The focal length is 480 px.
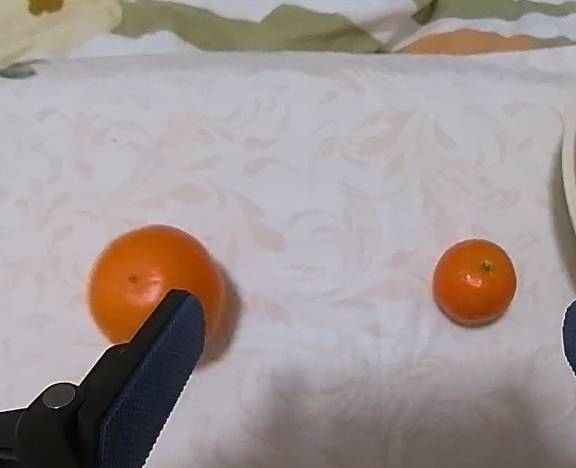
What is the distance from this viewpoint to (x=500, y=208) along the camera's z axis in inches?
9.00

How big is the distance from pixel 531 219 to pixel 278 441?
0.539 feet

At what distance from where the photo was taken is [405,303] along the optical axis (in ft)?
0.71

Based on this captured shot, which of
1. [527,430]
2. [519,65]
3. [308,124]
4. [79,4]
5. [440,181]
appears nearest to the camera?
[527,430]

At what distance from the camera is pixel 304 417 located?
201mm

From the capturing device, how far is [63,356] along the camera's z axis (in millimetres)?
220

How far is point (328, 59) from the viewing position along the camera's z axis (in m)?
0.29

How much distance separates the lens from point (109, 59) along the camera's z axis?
305 millimetres

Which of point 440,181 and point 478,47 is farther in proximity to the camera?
point 478,47

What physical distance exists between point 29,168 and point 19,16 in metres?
0.45

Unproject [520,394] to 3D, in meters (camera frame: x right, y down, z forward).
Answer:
(0.101, 0.077, 0.193)

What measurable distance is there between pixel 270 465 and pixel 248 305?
0.07 metres

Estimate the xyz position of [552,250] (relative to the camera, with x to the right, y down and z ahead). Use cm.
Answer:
(13.1, 1.2, 21.7)

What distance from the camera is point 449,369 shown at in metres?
0.20

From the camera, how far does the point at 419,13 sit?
1.635ft

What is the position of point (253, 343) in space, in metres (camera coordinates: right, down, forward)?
(-0.017, 0.050, 0.216)

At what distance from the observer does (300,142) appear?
0.833 feet

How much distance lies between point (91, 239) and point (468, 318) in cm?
18.9

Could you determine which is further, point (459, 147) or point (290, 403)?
point (459, 147)

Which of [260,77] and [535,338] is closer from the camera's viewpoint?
[535,338]

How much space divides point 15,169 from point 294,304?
0.627ft

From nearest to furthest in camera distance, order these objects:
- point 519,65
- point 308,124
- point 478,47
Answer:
point 308,124, point 519,65, point 478,47

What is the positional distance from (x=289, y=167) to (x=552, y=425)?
182 millimetres
